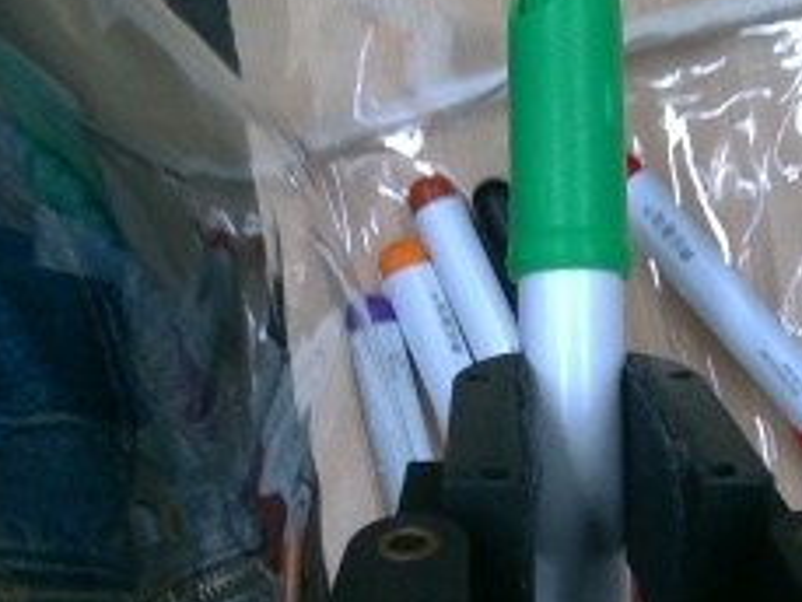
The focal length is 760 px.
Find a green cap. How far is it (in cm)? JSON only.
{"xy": [565, 113], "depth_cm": 11.0}
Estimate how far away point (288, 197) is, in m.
0.226
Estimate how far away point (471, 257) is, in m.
0.209
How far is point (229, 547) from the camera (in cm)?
24.5
